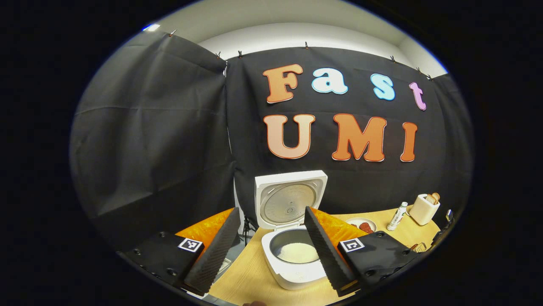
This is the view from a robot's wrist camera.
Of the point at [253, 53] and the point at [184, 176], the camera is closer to the point at [184, 176].
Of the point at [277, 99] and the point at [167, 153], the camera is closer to the point at [167, 153].
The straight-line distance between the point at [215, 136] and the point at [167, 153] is 0.36 m.
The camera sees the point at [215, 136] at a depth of 0.80 m.
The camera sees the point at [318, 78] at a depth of 0.73 m.
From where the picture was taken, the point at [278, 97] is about 0.83 m away.
